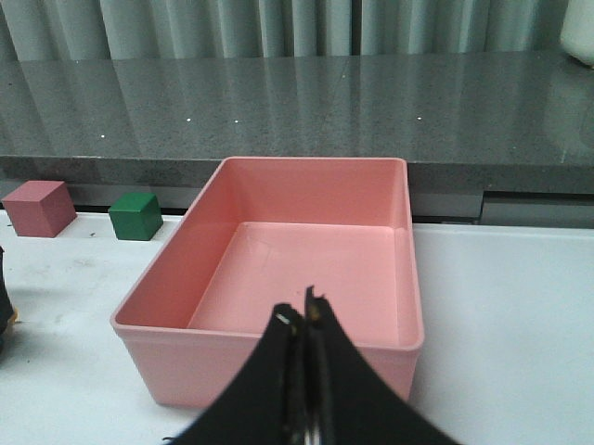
(1) Distance, pixel (579, 252) to pixel (581, 151)? In inches, please. Tell me briefly.
Solution: Around 5.3 inches, point to point.
(2) i need the depth for pixel (180, 16)
In inches, please. Tell me briefly.
Solution: Approximately 46.6 inches.
(3) Could you estimate how far pixel (581, 151) is from the camera? In inches, please. Answer in a sentence.
Solution: The camera is 23.4 inches from pixel (581, 151).
(4) What's the distance to pixel (579, 252) from the camera position? In inches, please. Answer in a sentence.
Solution: That's 22.1 inches.
